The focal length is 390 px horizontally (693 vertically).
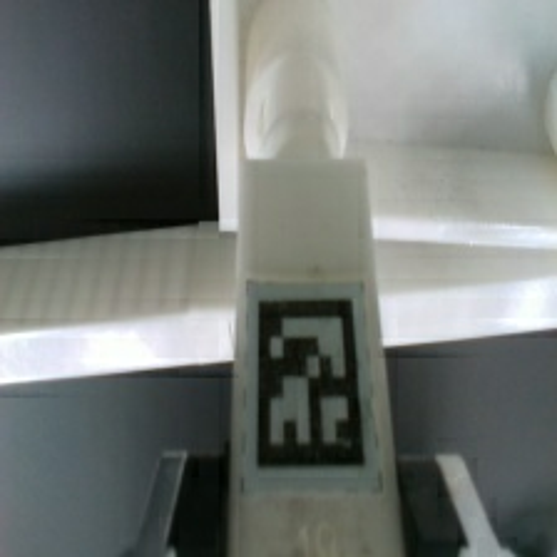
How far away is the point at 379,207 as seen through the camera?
0.143 m

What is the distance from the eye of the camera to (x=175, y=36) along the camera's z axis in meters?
0.142

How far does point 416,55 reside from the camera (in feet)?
0.477

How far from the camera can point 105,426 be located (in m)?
0.252

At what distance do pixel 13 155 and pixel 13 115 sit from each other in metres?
0.012

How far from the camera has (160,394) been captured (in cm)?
23.8

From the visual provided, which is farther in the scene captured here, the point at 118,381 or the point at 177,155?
the point at 118,381

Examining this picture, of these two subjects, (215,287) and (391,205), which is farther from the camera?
(215,287)

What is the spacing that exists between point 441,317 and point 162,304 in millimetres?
116

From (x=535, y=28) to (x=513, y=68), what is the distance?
10 millimetres

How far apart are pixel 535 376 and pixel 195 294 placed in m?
0.209

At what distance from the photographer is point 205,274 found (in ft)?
0.553

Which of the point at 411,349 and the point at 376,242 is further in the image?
the point at 411,349

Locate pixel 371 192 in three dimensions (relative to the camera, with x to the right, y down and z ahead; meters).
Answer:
(0.033, -0.017, 0.146)

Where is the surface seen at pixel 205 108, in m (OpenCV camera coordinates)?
(-0.031, -0.037, 0.156)

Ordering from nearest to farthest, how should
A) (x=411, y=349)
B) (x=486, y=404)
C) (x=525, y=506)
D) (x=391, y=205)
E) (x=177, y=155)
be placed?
1. (x=391, y=205)
2. (x=177, y=155)
3. (x=411, y=349)
4. (x=486, y=404)
5. (x=525, y=506)

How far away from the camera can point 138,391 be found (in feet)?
0.775

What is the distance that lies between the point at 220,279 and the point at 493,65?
117 millimetres

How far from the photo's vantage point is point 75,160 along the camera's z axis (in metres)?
0.164

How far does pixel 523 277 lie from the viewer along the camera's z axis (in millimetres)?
157

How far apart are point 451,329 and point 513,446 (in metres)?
0.153

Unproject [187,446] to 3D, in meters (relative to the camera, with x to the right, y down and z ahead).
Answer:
(-0.064, 0.065, 0.265)

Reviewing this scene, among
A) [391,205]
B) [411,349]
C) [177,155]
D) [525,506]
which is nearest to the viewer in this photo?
[391,205]
